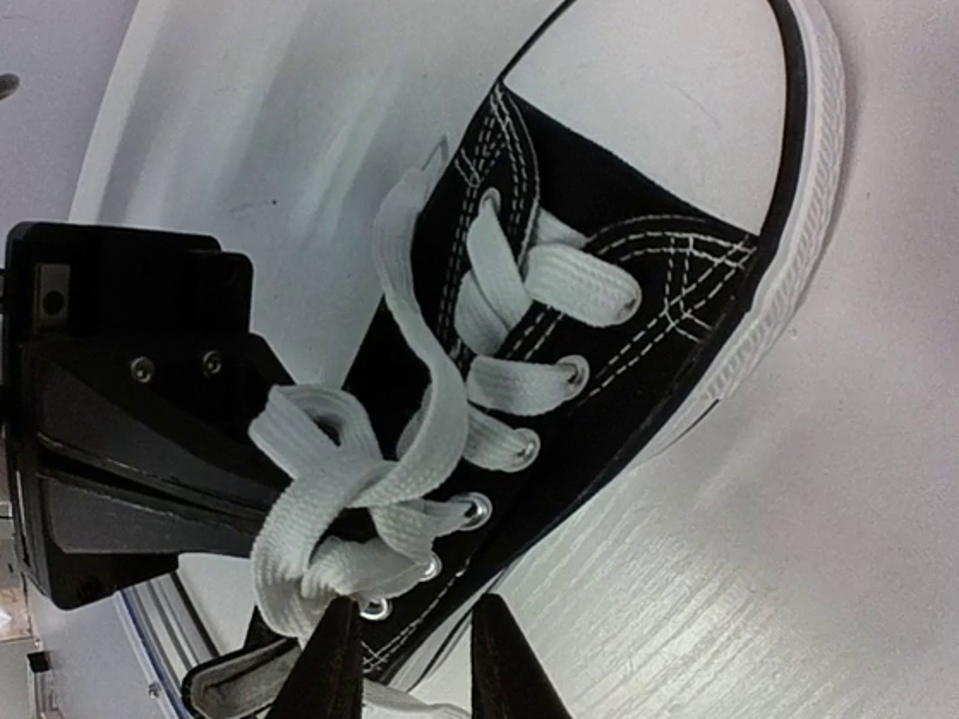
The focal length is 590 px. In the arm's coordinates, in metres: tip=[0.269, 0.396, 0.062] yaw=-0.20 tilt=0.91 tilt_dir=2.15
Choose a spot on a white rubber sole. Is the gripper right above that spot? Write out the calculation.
White rubber sole: at (779, 292)
Spot straight below the gripper: (594, 540)
Error right in the image ~ 0.052 m
Error up in the image ~ 0.054 m
Image right, in the arm's axes = (cos(yaw), sin(yaw)) = (cos(-0.20), sin(-0.20)) = (0.980, -0.199)
Image up, in the arm's axes = (-sin(yaw), cos(yaw)) = (0.199, 0.980)
Move = error right * image right + error up * image up = 0.052 * (0.980, -0.199) + 0.054 * (0.199, 0.980) = (0.062, 0.043) m
Target = tip + move = (0.269, 0.396) + (0.062, 0.043) = (0.331, 0.439) m
Length of the move = sqrt(0.062**2 + 0.043**2) = 0.075 m
Lined up (within 0.02 m)? 0.075 >= 0.02, so no
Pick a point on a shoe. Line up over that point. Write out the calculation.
Shoe: at (604, 261)
Spot straight below the gripper: (594, 540)
Error right in the image ~ 0.024 m
Error up in the image ~ 0.061 m
Image right, in the arm's axes = (cos(yaw), sin(yaw)) = (cos(-0.20), sin(-0.20)) = (0.980, -0.199)
Image up, in the arm's axes = (-sin(yaw), cos(yaw)) = (0.199, 0.980)
Move = error right * image right + error up * image up = 0.024 * (0.980, -0.199) + 0.061 * (0.199, 0.980) = (0.036, 0.055) m
Target = tip + move = (0.269, 0.396) + (0.036, 0.055) = (0.305, 0.451) m
Length of the move = sqrt(0.036**2 + 0.055**2) = 0.066 m
Lined up to begin with (within 0.02 m)? 0.066 >= 0.02, so no
